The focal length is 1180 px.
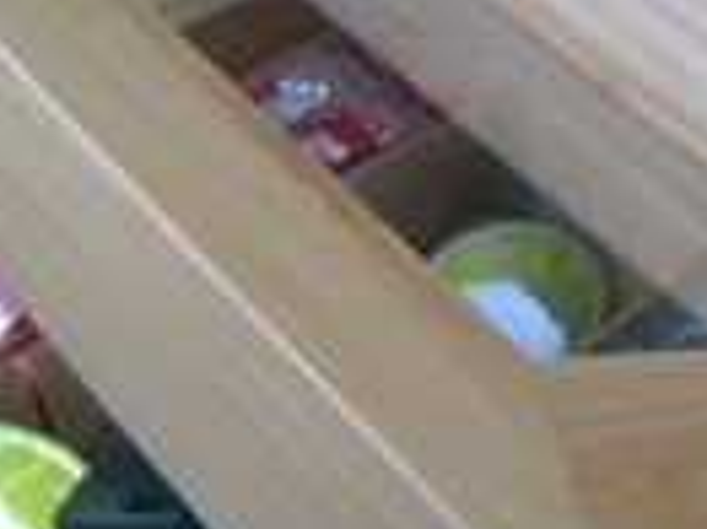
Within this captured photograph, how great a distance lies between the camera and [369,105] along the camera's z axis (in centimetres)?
31.6

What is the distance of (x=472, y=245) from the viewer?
28.8 centimetres

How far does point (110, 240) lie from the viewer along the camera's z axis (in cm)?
7.6

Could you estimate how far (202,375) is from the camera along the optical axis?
7.2 centimetres

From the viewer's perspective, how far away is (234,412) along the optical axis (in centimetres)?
7.1

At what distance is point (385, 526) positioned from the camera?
0.211ft

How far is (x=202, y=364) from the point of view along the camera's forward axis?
0.07 metres
